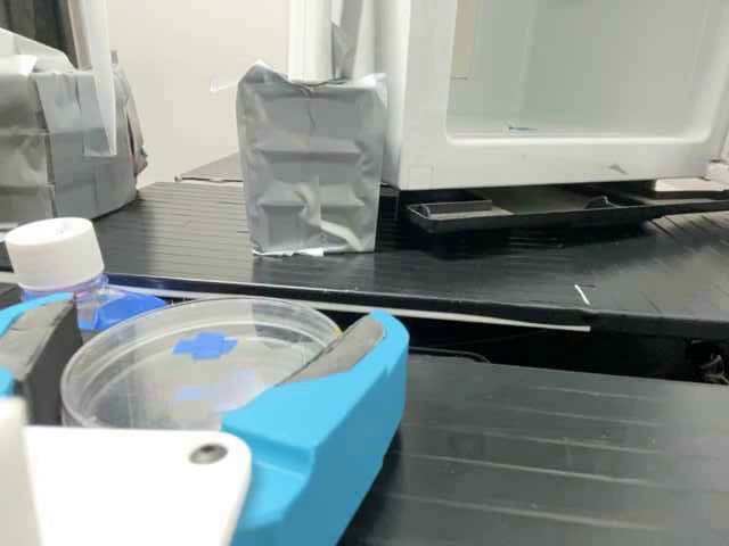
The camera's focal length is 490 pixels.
A straight line from the white-capped bottle at pixel (54,255) to the spot at pixel (587,496) would be 24.7 centimeters long.
Relative to the camera, the spot at pixel (587,496) sits at a depth of 14.5 centimeters.
From the lens, the white-capped bottle at pixel (54,255) is about 24.2 centimeters away.
The z-distance from the camera to the spot at pixel (408,292) is 29.2 centimeters.
The distance from the camera to the spot at pixel (538,519) is 13.7 centimeters.
The camera's distance to the spot at pixel (164,228) comes out to 40.3 centimeters.
